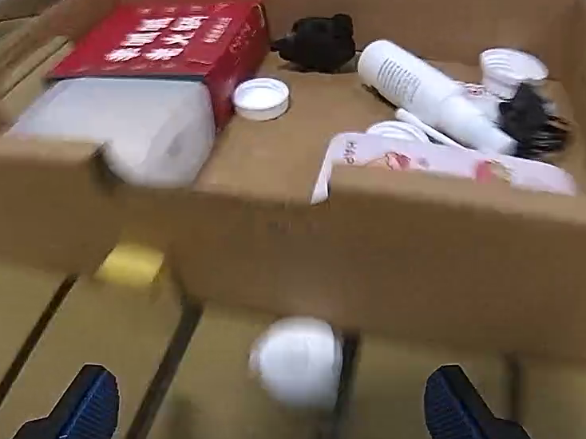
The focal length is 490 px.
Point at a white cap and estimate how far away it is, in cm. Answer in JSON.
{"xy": [259, 97], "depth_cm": 25.5}
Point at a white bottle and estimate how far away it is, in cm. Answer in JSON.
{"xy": [428, 89], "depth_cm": 22.6}
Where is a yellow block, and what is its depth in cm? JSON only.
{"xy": [128, 263], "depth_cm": 15.6}
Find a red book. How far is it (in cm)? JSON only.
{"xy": [161, 37], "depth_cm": 26.6}
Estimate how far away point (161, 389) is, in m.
0.161
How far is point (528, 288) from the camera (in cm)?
12.8
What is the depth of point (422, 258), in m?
0.130
